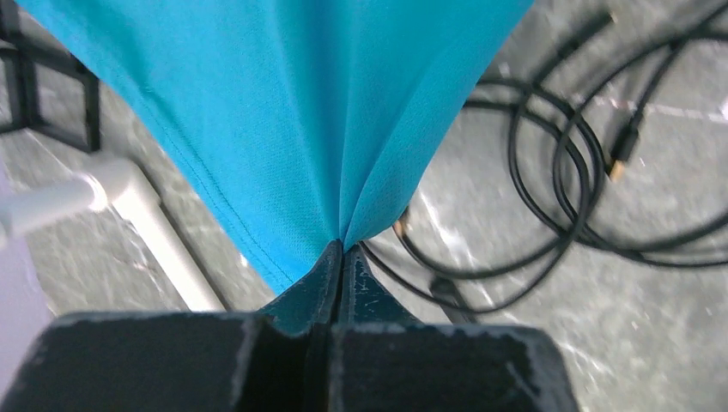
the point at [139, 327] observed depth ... 33 mm
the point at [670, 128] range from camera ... 215 mm
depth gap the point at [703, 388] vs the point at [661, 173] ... 50 mm
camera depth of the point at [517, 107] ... 225 mm
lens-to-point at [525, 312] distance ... 286 mm
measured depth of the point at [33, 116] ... 327 mm
